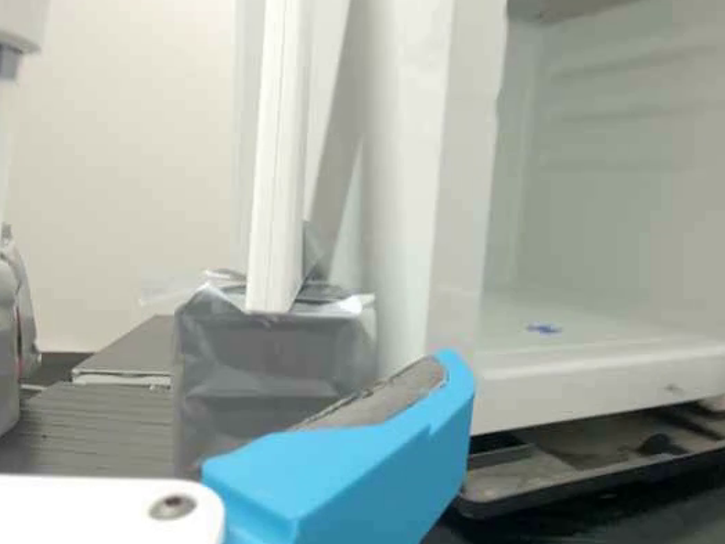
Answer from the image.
Next: depth of the point at (530, 194) minus depth of the point at (440, 338). (Unit: inches) Answer in a sentence.
Answer: From the camera, the point at (530, 194) is more distant than the point at (440, 338) by 13.4 in.
Judging by depth only, is the point at (100, 107) nearer to the viewer than the point at (311, 301)? Answer yes or no.
Answer: No.
Work out how far the point at (419, 118) is from the camera's viewpoint. (Unit: inches) Answer in a sentence.
Answer: The camera's distance to the point at (419, 118) comes out to 11.9 in.
